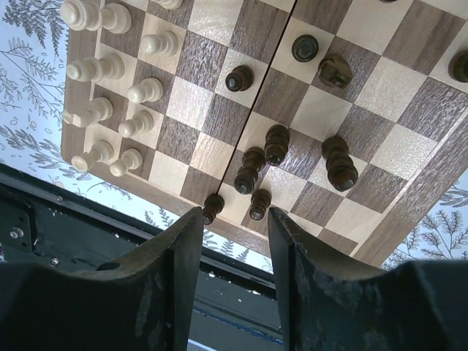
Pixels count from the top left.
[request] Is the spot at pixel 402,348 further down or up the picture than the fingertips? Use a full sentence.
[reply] In the picture, the spot at pixel 402,348 appears further down.
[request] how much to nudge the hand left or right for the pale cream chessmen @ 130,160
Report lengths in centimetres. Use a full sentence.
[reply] The left-right offset of the pale cream chessmen @ 130,160 with respect to the end effector is 8.2 cm left.
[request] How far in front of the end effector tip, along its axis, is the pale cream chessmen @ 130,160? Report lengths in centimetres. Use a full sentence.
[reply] The fingertips would draw even with the pale cream chessmen @ 130,160 after a forward move of 7.5 cm.
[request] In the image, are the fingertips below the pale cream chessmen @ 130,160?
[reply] Yes.
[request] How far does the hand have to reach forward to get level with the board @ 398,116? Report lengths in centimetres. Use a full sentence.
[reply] In the pointing direction, the distance still to close between the jaws and the board @ 398,116 is 6.3 cm.
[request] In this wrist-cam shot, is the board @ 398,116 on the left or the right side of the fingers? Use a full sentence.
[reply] Relative to my fingers, the board @ 398,116 is on my right.
